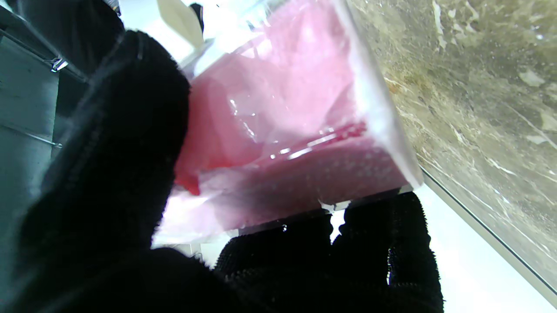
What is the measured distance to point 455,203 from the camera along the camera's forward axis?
1.494 ft

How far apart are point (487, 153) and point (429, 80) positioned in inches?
3.81

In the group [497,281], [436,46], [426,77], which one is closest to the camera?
[436,46]

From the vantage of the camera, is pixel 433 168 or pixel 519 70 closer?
pixel 519 70

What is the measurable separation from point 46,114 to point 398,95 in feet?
10.109

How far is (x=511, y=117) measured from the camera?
0.603 feet

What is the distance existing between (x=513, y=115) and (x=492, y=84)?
3.0cm

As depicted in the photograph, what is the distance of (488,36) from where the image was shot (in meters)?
0.153

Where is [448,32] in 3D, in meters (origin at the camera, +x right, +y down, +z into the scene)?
(0.127, -0.098, 0.179)

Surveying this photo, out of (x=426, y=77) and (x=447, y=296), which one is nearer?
(x=426, y=77)

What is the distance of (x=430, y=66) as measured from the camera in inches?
8.89

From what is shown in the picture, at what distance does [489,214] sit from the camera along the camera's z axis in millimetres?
337

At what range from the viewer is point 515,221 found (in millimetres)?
289

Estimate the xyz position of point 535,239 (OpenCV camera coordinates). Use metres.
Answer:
(0.301, 0.095, 0.276)

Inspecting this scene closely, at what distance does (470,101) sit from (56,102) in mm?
3244

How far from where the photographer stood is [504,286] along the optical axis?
0.394m

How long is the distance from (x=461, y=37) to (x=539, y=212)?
202 mm

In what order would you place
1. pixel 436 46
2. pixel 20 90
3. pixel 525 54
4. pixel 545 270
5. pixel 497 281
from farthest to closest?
pixel 20 90 > pixel 497 281 > pixel 545 270 > pixel 436 46 > pixel 525 54

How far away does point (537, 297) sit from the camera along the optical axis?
0.369 metres

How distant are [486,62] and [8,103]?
3.115 metres

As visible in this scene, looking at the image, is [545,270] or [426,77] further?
[545,270]

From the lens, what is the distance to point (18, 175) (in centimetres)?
191.0

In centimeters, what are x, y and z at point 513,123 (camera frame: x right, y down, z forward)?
(18.3, -2.9, 18.5)
